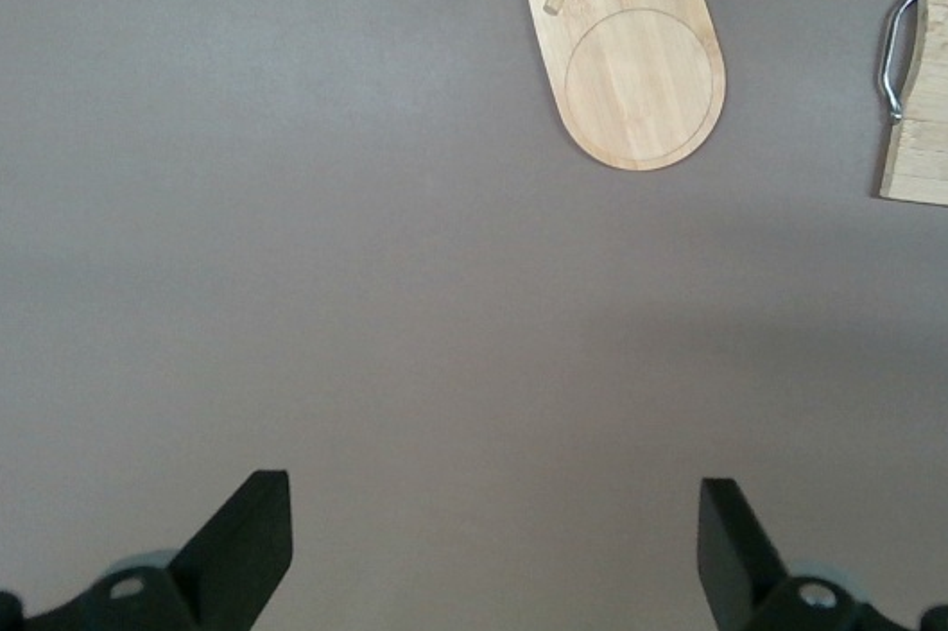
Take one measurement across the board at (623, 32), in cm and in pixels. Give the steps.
Physical size ~ 13.5 cm
Edges: (543, 57), (705, 7)
Apparent size = sqrt((705 - 543)**2 + (57 - 7)**2) = 170 px
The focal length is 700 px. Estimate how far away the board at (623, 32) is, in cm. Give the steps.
Depth = focal length * physical size / apparent size = 700 * 13.5 / 170 = 55.6 cm
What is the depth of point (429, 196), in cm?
58.6
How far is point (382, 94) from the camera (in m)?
0.57
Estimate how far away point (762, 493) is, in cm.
62.9
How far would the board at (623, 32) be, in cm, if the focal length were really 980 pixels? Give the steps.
Depth = focal length * physical size / apparent size = 980 * 13.5 / 170 = 77.8 cm
